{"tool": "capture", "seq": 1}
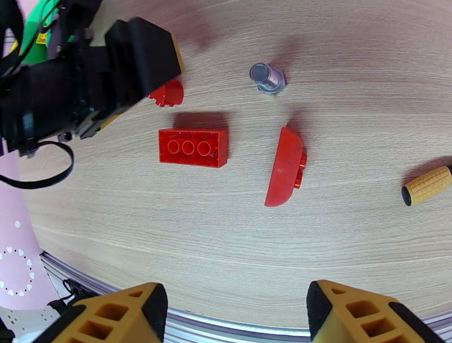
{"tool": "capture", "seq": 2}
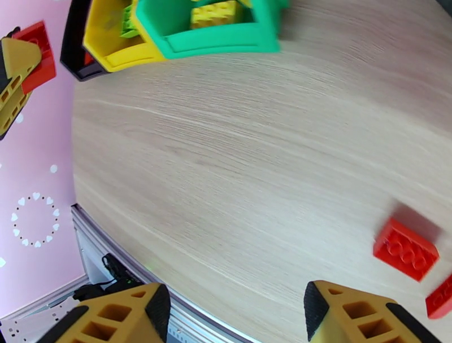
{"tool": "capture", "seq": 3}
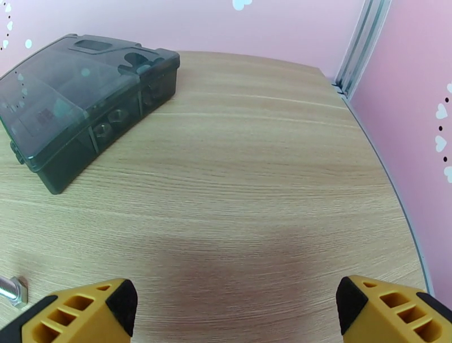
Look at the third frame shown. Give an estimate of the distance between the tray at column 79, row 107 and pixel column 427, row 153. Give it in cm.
Approximately 44.1 cm.
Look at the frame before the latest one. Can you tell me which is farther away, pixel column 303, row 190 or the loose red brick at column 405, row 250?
Pixel column 303, row 190.
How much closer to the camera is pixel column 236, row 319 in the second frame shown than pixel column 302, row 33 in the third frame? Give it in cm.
6.8 cm.
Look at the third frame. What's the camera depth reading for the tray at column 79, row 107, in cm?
Approximately 16.6 cm.
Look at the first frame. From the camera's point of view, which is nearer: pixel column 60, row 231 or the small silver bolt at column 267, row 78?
The small silver bolt at column 267, row 78.
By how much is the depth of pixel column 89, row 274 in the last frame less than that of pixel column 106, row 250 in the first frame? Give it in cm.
19.7 cm.
